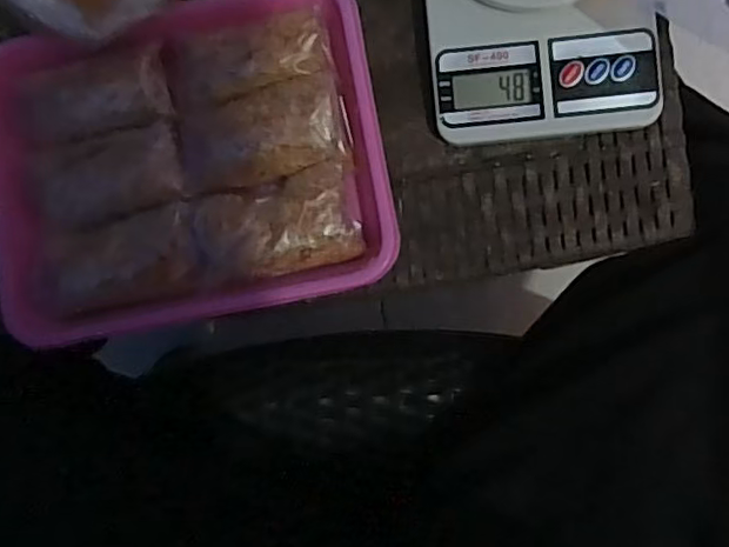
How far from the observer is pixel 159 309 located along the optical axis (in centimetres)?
39.0

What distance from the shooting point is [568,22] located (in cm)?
36.4

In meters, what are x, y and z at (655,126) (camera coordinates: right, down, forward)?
(0.169, -0.085, 0.375)

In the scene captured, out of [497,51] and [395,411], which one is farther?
[395,411]

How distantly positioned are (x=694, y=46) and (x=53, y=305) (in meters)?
0.745

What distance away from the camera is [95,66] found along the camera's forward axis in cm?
39.1

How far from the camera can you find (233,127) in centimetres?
38.1

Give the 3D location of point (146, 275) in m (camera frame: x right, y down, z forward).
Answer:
(-0.119, 0.000, 0.389)

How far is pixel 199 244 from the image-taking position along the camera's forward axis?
1.260 ft

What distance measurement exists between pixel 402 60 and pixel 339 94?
0.058 meters

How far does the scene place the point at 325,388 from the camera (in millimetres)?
538

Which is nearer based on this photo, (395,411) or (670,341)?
(670,341)

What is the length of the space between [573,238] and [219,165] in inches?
8.08

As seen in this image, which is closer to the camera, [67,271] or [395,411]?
[67,271]

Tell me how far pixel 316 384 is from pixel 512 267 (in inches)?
8.31

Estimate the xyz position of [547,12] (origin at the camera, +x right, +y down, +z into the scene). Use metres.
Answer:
(0.104, -0.148, 0.365)

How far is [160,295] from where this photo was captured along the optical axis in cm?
38.9

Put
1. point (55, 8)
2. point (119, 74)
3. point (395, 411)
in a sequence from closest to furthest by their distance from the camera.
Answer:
point (55, 8) < point (119, 74) < point (395, 411)

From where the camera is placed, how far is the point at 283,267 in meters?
0.379

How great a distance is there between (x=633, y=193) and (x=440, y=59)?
136 mm

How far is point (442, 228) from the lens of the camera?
397 millimetres

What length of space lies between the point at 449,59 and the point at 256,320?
53.5cm

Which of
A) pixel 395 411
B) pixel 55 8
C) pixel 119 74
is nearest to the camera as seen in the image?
pixel 55 8
